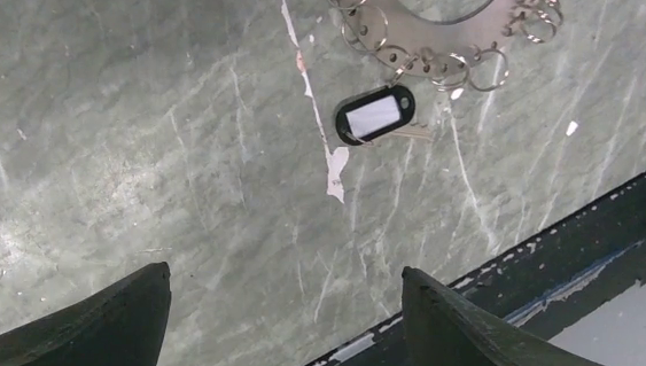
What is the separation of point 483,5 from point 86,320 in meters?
0.254

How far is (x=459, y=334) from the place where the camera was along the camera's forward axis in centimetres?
9.4

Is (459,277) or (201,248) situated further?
(459,277)

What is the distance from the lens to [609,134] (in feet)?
1.187

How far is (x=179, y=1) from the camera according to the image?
20.8 cm

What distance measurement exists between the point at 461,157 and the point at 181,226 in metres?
0.172

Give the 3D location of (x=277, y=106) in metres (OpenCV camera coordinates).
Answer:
(-0.023, -0.037, 0.244)

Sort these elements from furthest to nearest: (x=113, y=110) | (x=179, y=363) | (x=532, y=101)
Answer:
(x=532, y=101), (x=179, y=363), (x=113, y=110)

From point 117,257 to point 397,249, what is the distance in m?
0.167

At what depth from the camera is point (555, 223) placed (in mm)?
377

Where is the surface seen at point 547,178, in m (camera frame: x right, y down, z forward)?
(0.156, -0.003, 0.351)

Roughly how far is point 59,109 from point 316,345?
20.6 cm

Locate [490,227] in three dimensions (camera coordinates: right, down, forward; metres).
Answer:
(0.115, 0.031, 0.345)

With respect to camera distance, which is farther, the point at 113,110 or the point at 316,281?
the point at 316,281

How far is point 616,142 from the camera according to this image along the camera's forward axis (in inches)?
14.53

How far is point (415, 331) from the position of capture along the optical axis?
12.9 centimetres

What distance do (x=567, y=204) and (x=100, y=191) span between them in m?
0.319

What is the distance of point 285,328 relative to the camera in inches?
11.78

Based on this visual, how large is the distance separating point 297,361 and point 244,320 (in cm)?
5.6

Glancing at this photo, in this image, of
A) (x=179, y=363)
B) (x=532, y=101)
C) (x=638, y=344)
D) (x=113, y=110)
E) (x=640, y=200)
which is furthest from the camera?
(x=638, y=344)

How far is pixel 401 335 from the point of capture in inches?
13.65

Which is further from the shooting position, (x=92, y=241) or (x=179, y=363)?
(x=179, y=363)

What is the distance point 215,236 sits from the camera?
0.837 feet
